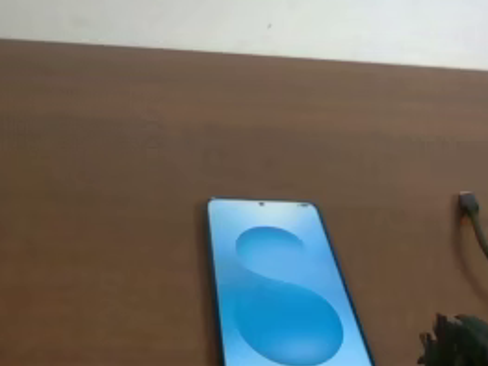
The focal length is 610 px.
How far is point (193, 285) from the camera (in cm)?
34.4
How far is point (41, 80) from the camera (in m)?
0.55
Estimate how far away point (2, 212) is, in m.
0.39
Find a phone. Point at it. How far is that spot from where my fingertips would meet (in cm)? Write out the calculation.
Where the fingertips would meet: pixel (157, 342), depth ≈ 9.5 cm
Phone: pixel (297, 361), depth ≈ 29.4 cm
Forward = object depth − fingertip depth = 29.4 − 9.5 = 19.9 cm
Right of the fingertips ≈ 6.7 cm
Down from the fingertips ≈ 8.0 cm
Total distance = √(forward² + right² + down²) = √(19.9² + 6.7² + 8.0²) = 22.5 cm
